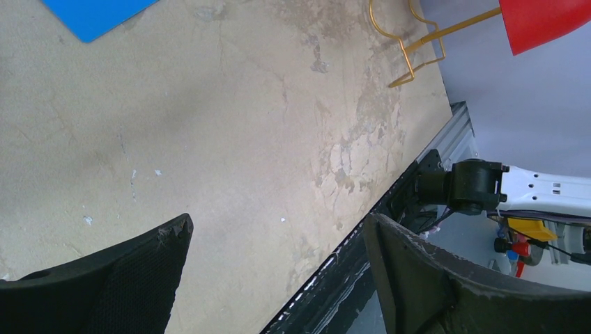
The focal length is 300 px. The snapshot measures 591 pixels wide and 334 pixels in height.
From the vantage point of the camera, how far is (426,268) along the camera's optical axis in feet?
0.294

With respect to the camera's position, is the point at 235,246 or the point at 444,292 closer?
the point at 444,292

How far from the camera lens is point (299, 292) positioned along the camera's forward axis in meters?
0.408

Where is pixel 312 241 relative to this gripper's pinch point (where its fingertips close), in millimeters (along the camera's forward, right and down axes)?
(276, 25, 77)

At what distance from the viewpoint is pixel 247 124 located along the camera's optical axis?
1.192 ft

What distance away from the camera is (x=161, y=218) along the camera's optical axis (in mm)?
300

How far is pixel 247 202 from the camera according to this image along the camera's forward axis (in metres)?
0.361

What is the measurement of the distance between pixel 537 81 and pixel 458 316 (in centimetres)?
73.3

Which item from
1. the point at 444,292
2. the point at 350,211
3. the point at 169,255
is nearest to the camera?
the point at 444,292

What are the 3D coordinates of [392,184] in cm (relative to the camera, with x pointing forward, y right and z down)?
(54.8, 16.8, 2.7)

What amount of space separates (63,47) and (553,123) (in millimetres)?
834

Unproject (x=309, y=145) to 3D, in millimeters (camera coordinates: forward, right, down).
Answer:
(424, 14, -34)

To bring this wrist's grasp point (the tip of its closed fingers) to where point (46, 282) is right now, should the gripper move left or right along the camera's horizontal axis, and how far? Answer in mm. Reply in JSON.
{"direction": "left", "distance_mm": 49}

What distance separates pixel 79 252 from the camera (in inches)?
10.13

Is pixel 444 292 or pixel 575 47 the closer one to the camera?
pixel 444 292

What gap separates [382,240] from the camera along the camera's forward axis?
132mm

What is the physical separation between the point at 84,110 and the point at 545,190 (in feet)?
1.881

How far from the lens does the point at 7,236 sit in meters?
0.230

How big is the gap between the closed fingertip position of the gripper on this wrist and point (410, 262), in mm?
65

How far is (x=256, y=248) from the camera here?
14.47 inches

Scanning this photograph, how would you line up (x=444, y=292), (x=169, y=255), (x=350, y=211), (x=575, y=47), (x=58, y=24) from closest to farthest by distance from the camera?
1. (x=444, y=292)
2. (x=169, y=255)
3. (x=58, y=24)
4. (x=350, y=211)
5. (x=575, y=47)

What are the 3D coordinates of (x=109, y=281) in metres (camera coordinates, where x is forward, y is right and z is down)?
(0.083, -0.053, 0.031)

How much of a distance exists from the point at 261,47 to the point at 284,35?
0.044m

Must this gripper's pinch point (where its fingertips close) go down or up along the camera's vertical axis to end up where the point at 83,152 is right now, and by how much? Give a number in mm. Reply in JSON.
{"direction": "up", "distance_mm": 40}

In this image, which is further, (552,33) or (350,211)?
(350,211)

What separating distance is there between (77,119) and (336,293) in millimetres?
386

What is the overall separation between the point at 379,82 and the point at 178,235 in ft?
1.574
